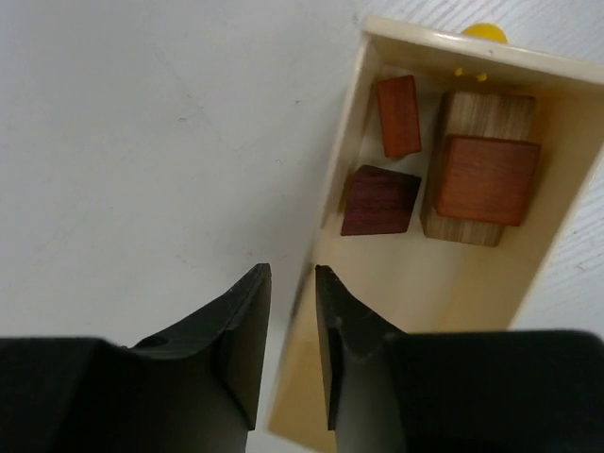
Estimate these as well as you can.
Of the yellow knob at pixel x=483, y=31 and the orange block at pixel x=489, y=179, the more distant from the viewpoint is the yellow knob.
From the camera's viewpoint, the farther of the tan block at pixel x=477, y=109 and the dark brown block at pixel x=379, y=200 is the dark brown block.
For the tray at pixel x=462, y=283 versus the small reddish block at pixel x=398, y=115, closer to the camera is the small reddish block.
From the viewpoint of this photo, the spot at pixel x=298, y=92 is 0.182 metres away.
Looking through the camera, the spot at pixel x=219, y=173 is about 0.205 metres away.
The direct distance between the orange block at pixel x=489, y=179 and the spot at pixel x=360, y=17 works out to 0.095 metres.
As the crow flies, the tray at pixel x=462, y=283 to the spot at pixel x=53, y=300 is 0.280 metres.
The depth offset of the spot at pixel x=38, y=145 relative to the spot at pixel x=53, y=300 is -0.044 metres.
